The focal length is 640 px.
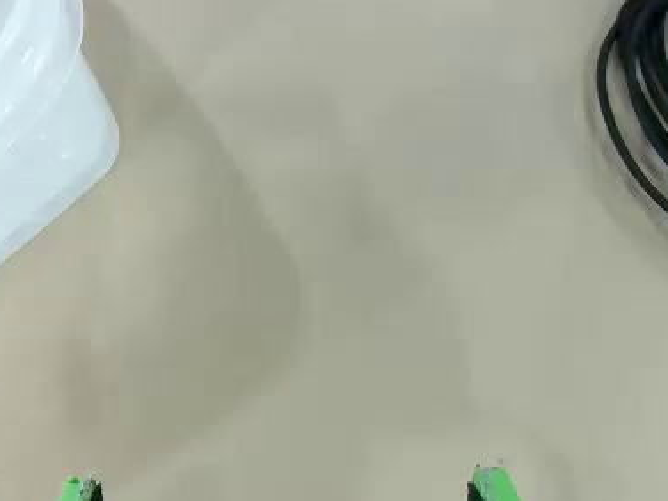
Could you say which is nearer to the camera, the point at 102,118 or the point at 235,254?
the point at 102,118

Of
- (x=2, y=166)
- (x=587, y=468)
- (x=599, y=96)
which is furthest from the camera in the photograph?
(x=599, y=96)

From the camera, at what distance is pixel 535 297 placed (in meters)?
0.24

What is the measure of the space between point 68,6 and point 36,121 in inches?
1.41

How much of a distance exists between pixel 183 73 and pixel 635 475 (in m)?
0.25

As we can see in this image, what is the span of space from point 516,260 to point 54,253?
0.621 ft

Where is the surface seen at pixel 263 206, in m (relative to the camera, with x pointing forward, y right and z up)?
(0.254, -0.028, 0.017)

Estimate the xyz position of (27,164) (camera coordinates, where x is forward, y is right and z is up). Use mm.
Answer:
(196, -101, 31)

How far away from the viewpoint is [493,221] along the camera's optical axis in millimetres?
249

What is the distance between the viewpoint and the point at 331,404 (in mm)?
237

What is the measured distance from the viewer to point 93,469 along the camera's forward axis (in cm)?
23.5

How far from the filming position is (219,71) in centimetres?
26.9

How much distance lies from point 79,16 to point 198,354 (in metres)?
0.13

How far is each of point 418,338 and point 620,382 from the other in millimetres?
84

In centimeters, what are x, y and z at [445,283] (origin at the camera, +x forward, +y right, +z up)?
(24.5, 4.3, -1.2)

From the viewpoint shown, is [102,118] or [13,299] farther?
[13,299]

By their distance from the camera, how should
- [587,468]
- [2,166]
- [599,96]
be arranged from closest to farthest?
1. [2,166]
2. [587,468]
3. [599,96]

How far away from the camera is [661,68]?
25.3 centimetres

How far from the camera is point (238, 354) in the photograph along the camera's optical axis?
0.24 metres

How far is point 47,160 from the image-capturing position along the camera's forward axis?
0.20 metres

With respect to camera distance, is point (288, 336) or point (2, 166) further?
point (288, 336)

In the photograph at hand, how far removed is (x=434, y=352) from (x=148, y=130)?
0.15 m

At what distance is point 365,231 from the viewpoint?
0.821 ft
